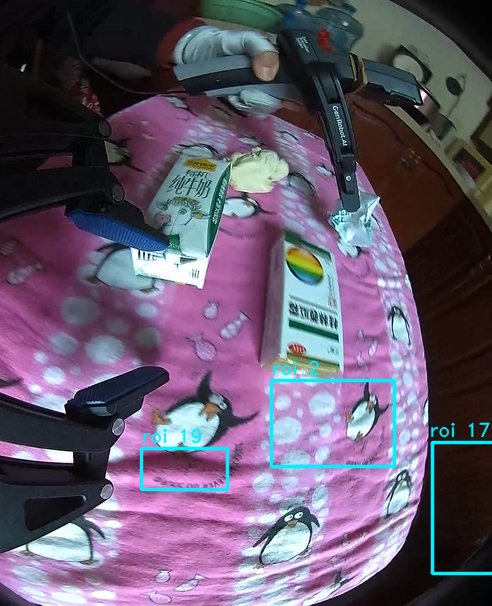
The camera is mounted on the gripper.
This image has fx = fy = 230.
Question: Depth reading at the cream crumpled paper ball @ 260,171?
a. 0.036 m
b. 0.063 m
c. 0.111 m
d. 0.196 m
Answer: d.

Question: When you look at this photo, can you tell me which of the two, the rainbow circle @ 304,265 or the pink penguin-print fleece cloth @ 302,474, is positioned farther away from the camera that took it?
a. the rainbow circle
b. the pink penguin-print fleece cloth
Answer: a.

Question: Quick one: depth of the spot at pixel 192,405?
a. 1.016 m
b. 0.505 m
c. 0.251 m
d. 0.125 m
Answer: d.

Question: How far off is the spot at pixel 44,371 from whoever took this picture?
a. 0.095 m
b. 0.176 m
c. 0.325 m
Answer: a.

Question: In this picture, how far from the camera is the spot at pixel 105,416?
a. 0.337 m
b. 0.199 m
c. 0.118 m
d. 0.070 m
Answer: d.

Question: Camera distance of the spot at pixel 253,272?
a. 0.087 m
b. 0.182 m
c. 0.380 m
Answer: b.

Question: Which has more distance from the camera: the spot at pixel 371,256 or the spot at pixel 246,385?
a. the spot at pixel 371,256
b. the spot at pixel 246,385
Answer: a.

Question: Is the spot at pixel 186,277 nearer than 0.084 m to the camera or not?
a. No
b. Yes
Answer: a.

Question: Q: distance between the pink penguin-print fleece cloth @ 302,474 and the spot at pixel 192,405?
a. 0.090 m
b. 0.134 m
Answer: a.

